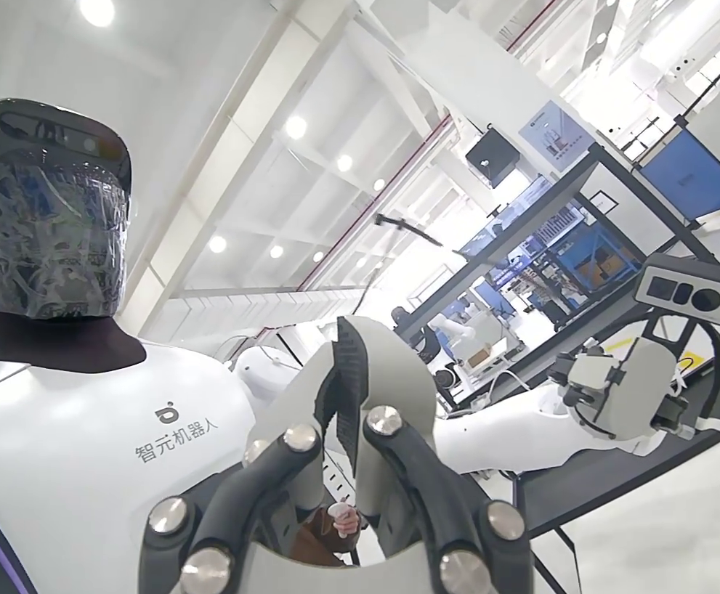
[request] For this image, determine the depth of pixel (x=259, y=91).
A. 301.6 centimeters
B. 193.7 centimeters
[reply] A. 301.6 centimeters
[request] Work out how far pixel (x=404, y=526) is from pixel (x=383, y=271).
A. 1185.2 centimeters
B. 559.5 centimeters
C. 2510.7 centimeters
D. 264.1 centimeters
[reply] B. 559.5 centimeters
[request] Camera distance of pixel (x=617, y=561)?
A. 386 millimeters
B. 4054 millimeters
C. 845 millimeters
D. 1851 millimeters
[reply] A. 386 millimeters
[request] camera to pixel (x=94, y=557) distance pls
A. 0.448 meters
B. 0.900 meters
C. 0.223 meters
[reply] C. 0.223 meters
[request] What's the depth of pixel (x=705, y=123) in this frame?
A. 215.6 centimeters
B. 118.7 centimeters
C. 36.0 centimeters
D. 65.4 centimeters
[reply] A. 215.6 centimeters
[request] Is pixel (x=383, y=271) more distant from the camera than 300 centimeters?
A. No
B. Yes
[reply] B. Yes
